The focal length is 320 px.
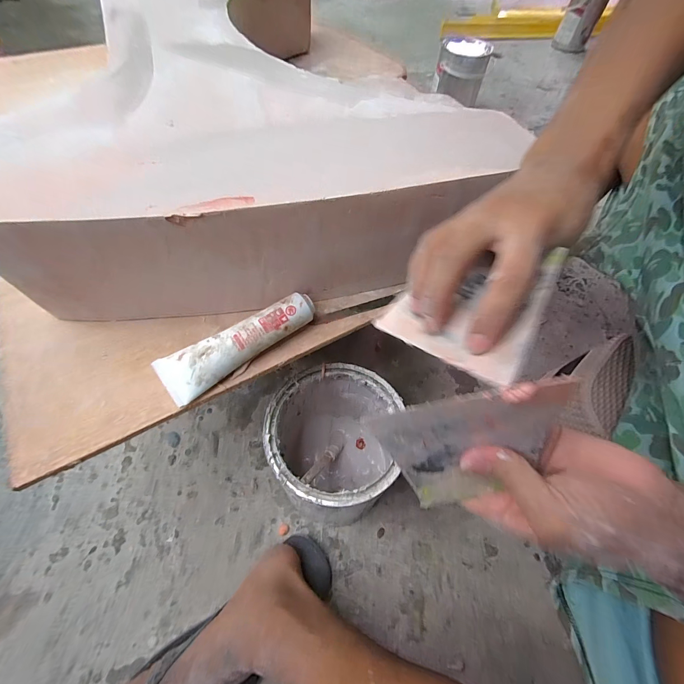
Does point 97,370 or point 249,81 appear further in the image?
point 249,81

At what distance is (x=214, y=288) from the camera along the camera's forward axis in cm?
32.5

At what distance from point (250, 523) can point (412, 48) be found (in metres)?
2.062

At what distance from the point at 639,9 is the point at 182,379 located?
459 mm

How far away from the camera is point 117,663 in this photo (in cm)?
40.0

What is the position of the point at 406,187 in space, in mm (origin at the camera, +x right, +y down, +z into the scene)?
(58, -138, 283)

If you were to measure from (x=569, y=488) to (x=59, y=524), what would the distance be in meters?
0.650

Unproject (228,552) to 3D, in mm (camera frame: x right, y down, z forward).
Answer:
(-166, 307, 464)

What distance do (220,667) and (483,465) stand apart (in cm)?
36.1

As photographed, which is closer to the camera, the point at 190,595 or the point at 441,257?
the point at 441,257

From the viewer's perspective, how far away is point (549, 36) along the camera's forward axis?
5.332 ft

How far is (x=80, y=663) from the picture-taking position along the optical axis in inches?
15.61

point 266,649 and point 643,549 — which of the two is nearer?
point 643,549

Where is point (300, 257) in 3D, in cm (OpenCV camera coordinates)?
(-4.2, -8.4, 31.6)

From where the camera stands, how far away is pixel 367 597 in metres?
0.443

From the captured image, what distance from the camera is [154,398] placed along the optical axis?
31.3 centimetres

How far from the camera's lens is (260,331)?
0.320 meters

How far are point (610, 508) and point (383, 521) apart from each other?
38.1 cm

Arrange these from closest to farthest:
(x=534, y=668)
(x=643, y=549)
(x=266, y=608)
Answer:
(x=643, y=549), (x=266, y=608), (x=534, y=668)

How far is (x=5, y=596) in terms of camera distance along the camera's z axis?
427 millimetres

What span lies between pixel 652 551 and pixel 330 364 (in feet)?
1.020

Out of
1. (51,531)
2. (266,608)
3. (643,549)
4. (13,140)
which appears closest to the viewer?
(643,549)

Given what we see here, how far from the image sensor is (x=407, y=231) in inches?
13.09
